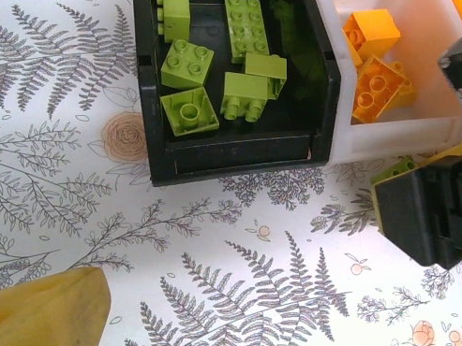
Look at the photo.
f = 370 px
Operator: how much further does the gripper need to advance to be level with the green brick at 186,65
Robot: 200mm
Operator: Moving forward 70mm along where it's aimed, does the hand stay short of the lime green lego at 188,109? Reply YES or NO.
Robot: YES
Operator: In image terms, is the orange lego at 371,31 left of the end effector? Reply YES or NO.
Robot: NO
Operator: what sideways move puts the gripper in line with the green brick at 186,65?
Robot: Left: 73mm
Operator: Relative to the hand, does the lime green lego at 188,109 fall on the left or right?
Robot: Left
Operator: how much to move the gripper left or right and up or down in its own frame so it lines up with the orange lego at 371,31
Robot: Right: 75mm, then up: 25mm
